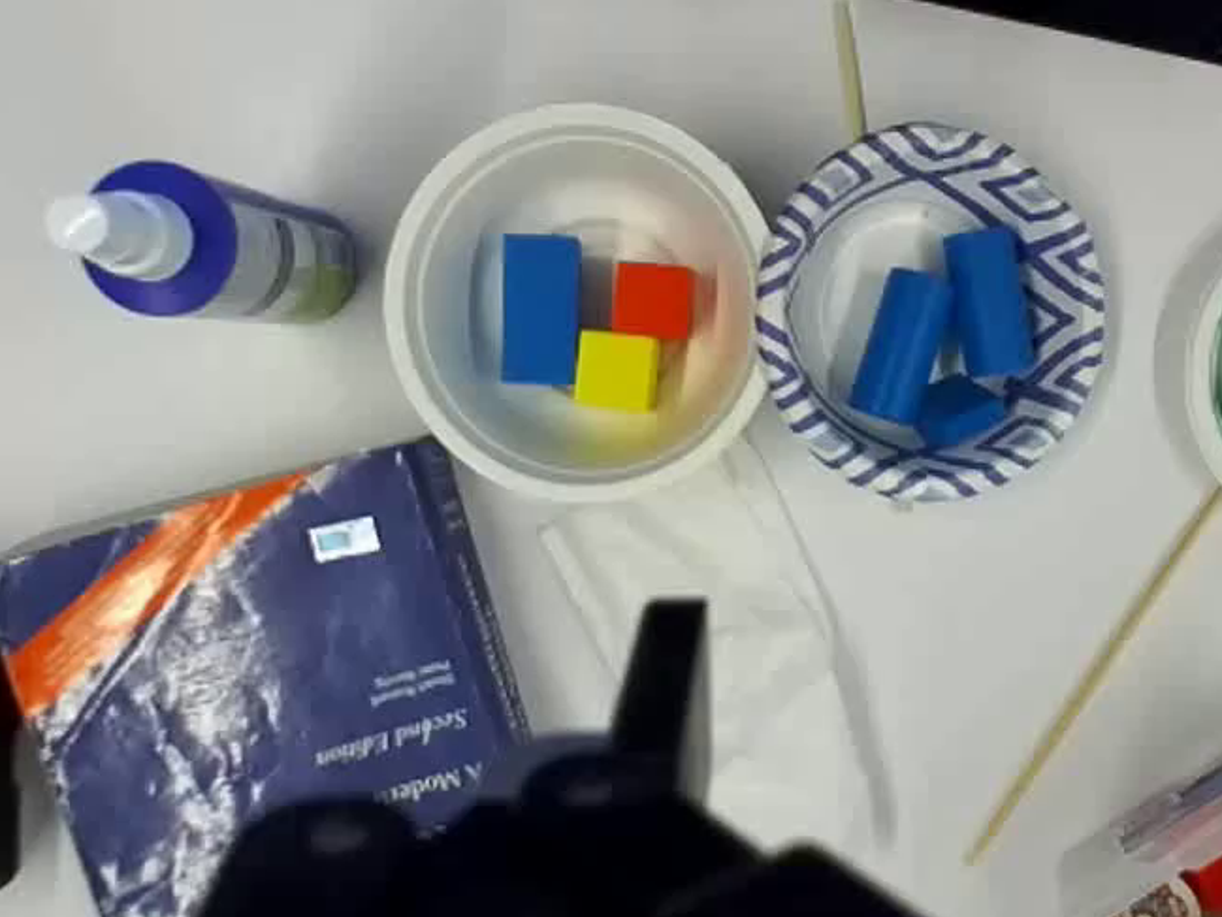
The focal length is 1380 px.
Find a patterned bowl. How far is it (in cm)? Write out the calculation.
Location: (929, 181)
Opposite edges: (799, 186), (1056, 443)
Size in the image = sqrt((1056 - 799)**2 + (443 - 186)**2) = 363 px
Physical size ~ 15.2 cm
Depth = focal length * physical size / size in the image = 1380 * 15.2 / 363 = 57.8 cm
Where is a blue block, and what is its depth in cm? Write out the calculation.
Location: (535, 257)
Opposite edges: (541, 236), (541, 383)
Size in the image = 383 - 236 = 147 px
Physical size ~ 6.1 cm
Depth = focal length * physical size / size in the image = 1380 * 6.1 / 147 = 57.3 cm
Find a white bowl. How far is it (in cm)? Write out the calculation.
Location: (577, 172)
Opposite edges: (574, 106), (574, 499)
Size in the image = 499 - 106 = 393 px
Physical size ~ 15.5 cm
Depth = focal length * physical size / size in the image = 1380 * 15.5 / 393 = 54.4 cm
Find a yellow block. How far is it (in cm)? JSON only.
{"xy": [620, 354], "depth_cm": 56.8}
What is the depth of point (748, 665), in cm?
60.5
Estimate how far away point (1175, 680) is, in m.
0.62
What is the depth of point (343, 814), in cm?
10.8
